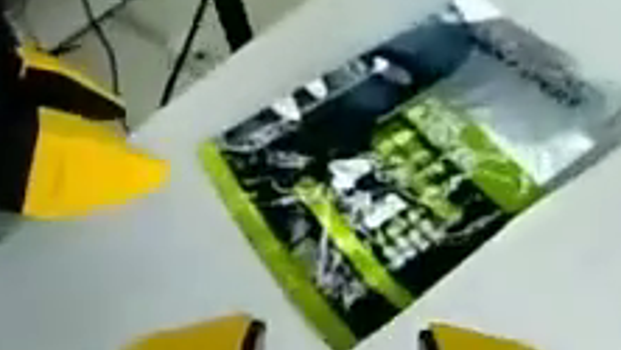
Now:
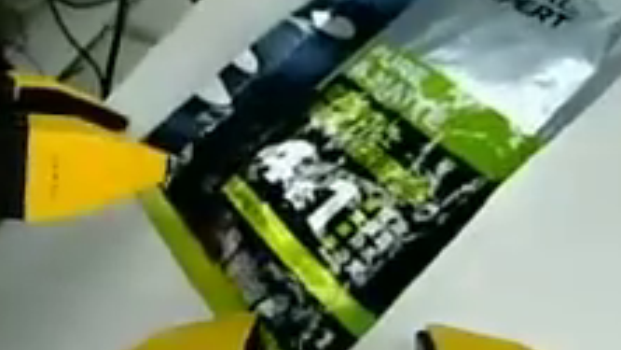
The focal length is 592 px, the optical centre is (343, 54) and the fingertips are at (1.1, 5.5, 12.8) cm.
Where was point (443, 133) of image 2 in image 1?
[474, 172]
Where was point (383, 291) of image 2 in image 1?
[420, 277]
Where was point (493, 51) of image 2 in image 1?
[519, 118]
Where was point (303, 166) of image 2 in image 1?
[363, 180]
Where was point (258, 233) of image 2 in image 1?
[323, 225]
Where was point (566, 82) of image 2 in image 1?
[570, 151]
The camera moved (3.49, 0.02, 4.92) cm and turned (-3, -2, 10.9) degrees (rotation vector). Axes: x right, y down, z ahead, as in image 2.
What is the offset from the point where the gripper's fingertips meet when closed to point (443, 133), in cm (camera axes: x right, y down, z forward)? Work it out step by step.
Same point in image 1: (474, 172)
Lens distortion: too large to triangulate
Estimated depth ≈ 16.5 cm
Right of the camera = (x − centre x) × depth / focal length = (443 − 343) × 16.5 / 592 = 2.8 cm
Down from the camera = (y − centre y) × depth / focal length = (133 − 54) × 16.5 / 592 = 2.2 cm
Offset = (right, down, depth) − fingertips = (2.8, 2.2, 16.5) − (1.1, 5.5, 12.8) = (1.7, -3.3, 3.7) cm
Between the fingers? no
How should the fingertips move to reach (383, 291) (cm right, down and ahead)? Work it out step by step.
Same point in image 1: (420, 277)
Lens distortion: too large to triangulate
Estimated depth ≈ 13.8 cm
Right of the camera ≈ 1.0 cm
Down from the camera ≈ 5.9 cm
Offset = (right, down, depth) − fingertips = (1.0, 5.9, 13.8) − (1.1, 5.5, 12.8) = (-0.1, 0.4, 1.0) cm
Between the fingers? maybe
